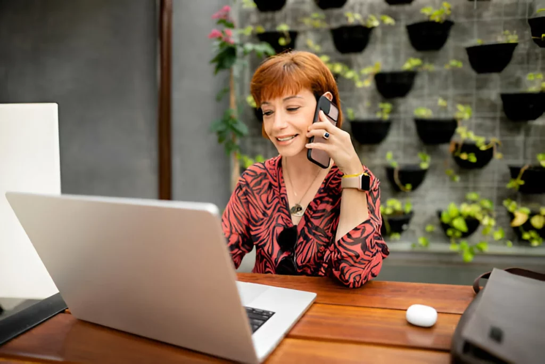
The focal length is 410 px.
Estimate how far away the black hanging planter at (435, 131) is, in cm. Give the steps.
Edge pixels: (414, 125), (457, 125)
Actual size ≈ 25.1 cm
Size in pixels = 457 − 414 = 43 px
Depth = focal length × actual size / size in pixels = 410 × 25.1 / 43 = 239.3 cm
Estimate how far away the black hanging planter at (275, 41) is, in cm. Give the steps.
Edge pixels: (256, 36), (297, 35)
Actual size ≈ 26.1 cm
Size in pixels = √((297 − 256)² + (36 − 35)²) = 41 px
Depth = focal length × actual size / size in pixels = 410 × 26.1 / 41 = 261.0 cm
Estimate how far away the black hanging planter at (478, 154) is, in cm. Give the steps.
Edge pixels: (452, 155), (493, 155)
Actual size ≈ 24.1 cm
Size in pixels = 493 − 452 = 41 px
Depth = focal length × actual size / size in pixels = 410 × 24.1 / 41 = 241.0 cm
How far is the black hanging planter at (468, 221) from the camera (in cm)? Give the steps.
Edge pixels: (436, 215), (480, 224)
Actual size ≈ 25.8 cm
Size in pixels = √((480 − 436)² + (224 − 215)²) = 45 px
Depth = focal length × actual size / size in pixels = 410 × 25.8 / 45 = 235.1 cm
